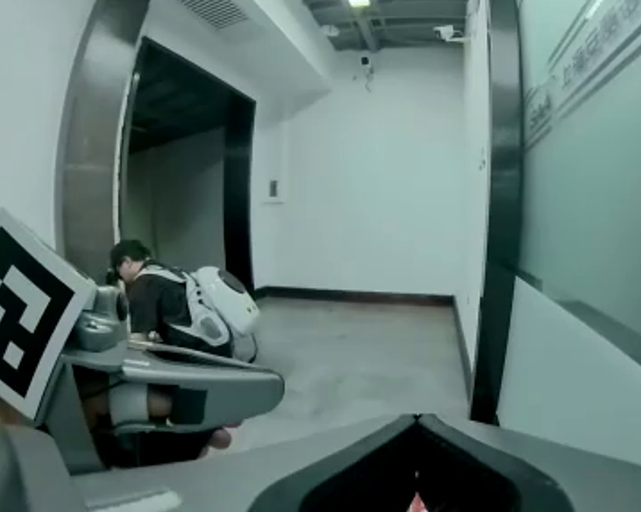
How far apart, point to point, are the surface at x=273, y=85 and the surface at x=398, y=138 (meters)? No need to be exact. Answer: 1.9
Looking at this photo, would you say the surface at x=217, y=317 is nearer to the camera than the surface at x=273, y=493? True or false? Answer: False
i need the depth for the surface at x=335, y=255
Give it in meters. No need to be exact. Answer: 3.4
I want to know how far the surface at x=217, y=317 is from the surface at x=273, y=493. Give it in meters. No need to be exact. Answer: 1.5
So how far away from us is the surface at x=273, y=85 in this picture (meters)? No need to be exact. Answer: 3.5
